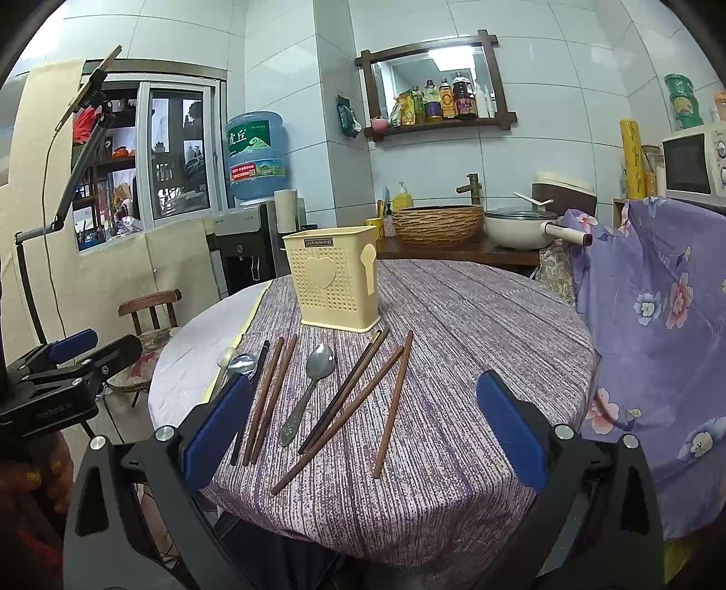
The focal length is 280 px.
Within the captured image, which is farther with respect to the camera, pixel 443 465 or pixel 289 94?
pixel 289 94

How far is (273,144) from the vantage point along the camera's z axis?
3.316 ft

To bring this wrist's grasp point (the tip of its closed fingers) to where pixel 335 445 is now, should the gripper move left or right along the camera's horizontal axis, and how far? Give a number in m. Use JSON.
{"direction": "left", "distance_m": 0.025}

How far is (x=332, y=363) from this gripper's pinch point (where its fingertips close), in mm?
216

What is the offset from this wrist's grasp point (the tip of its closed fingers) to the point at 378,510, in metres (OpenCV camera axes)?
(0.010, 0.117, 0.024)

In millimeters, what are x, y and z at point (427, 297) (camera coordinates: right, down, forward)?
(127, 8, 538)

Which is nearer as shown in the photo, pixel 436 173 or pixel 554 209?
pixel 554 209

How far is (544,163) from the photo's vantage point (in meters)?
1.00

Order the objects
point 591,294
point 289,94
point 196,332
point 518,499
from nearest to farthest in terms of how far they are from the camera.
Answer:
point 518,499 → point 196,332 → point 591,294 → point 289,94

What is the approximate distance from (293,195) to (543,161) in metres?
1.14

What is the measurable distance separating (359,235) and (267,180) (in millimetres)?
856

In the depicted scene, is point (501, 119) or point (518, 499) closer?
point (518, 499)

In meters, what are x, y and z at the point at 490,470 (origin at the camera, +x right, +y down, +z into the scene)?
(0.099, 0.137, 0.168)

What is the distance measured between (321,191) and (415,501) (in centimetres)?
116.6

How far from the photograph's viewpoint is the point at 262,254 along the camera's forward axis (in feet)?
3.39

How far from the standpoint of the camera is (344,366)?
0.34 m

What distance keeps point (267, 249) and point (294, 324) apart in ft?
2.09

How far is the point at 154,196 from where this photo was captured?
89.0cm

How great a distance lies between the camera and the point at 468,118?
101.4cm

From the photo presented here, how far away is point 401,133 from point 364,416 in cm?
136.2

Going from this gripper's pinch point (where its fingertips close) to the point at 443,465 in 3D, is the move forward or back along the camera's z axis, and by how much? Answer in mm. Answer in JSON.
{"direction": "forward", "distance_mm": 55}

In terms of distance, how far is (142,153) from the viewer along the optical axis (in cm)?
75.9

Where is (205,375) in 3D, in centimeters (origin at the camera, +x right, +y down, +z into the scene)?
(-22.2, 11.5, 33.8)

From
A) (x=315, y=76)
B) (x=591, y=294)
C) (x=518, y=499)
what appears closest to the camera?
(x=518, y=499)

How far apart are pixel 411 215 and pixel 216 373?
84.6 cm

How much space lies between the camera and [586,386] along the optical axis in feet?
0.73

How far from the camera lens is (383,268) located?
78.9 centimetres
